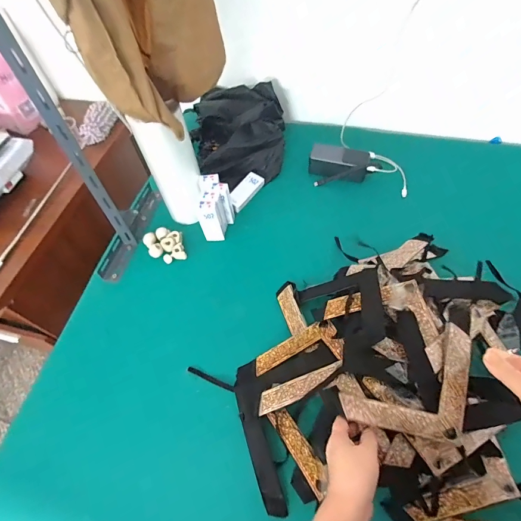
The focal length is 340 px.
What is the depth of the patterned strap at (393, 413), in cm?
44.3
